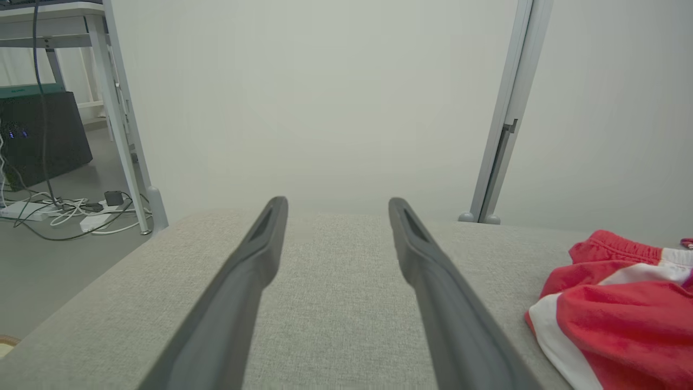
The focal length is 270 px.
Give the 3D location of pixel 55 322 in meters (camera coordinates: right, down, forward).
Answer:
(-0.303, 0.137, 0.255)

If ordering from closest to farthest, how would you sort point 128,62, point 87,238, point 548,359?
point 548,359, point 128,62, point 87,238

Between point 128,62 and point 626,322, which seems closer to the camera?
point 626,322

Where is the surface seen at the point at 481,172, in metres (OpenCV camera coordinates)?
(0.353, -0.047, 0.690)

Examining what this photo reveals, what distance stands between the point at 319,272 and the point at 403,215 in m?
0.243

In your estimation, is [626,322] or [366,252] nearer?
[626,322]

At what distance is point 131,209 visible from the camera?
1141mm

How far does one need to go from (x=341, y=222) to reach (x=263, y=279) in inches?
14.08

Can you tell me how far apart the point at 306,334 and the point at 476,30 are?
2.179 feet

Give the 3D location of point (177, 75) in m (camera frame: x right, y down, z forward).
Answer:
(-0.446, -0.304, 0.681)

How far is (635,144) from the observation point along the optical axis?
0.609 meters

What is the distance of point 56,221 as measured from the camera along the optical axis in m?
1.088

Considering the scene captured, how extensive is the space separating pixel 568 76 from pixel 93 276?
1445 mm

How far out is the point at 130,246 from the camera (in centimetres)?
95.8

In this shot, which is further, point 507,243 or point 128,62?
point 128,62

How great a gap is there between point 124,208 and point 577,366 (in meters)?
1.484

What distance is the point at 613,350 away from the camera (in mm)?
177

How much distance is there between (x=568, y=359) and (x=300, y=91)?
66.8 cm

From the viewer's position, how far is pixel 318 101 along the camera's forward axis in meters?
0.667

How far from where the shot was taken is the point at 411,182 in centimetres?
72.2

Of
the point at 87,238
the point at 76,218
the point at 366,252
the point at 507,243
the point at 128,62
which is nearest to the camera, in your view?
the point at 366,252

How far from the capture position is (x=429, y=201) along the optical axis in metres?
0.736

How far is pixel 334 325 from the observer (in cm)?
24.8
